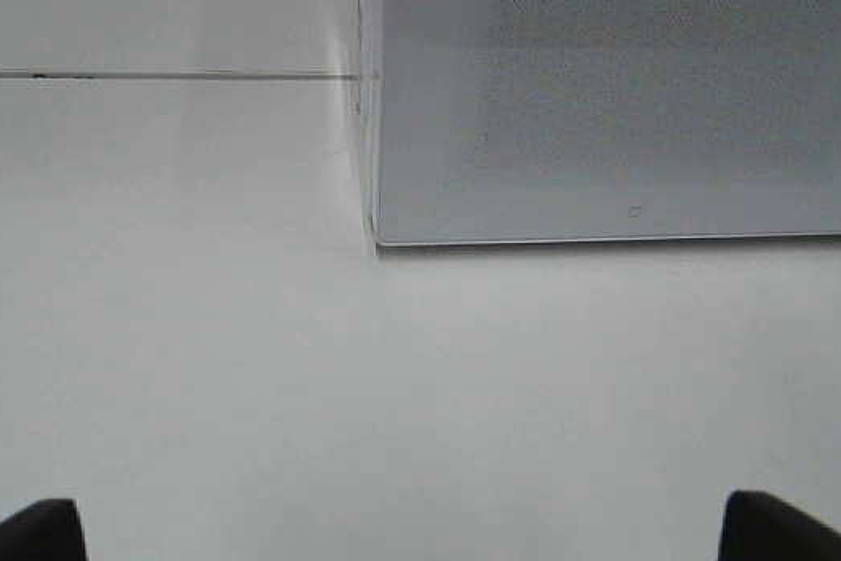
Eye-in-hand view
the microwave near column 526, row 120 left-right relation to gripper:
Right
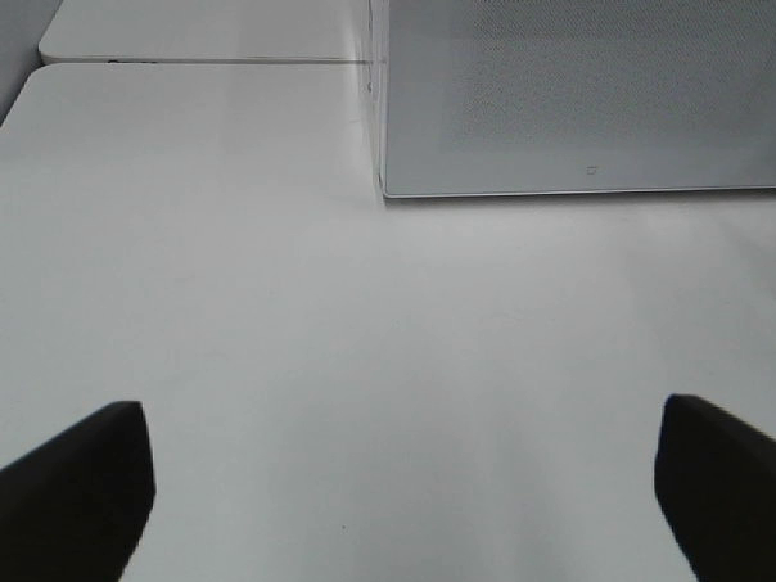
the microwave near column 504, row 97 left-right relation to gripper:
Right
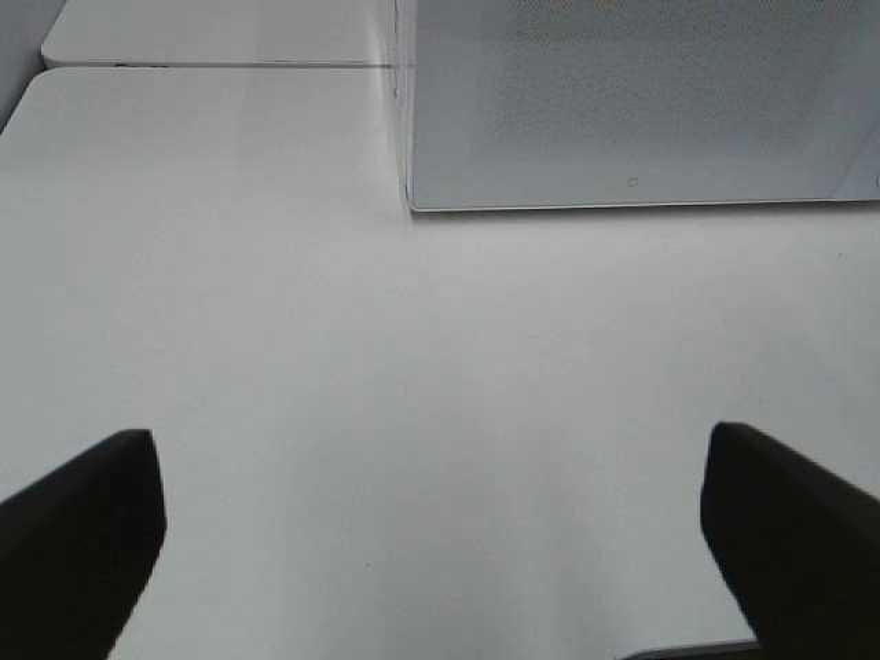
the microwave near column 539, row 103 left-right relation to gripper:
Right
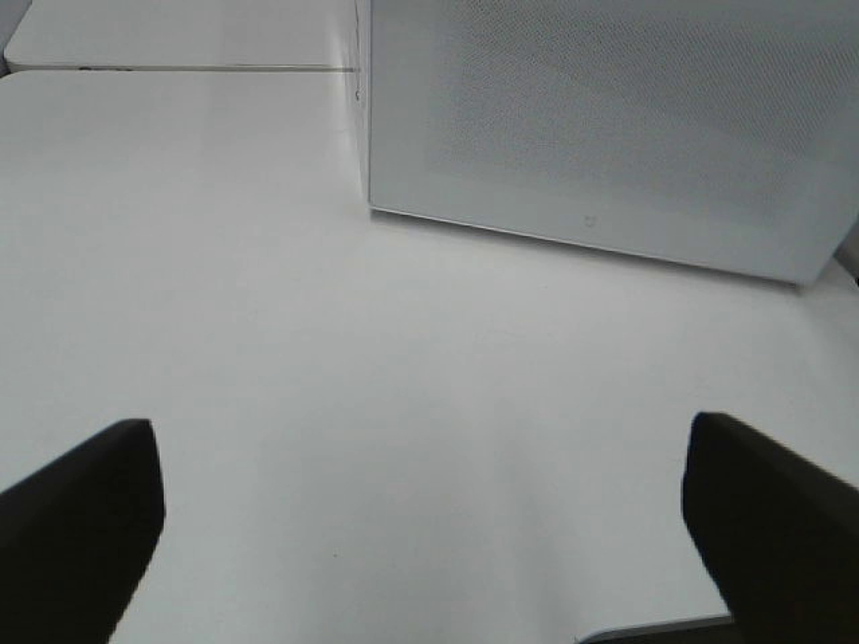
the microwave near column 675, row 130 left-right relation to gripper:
Right
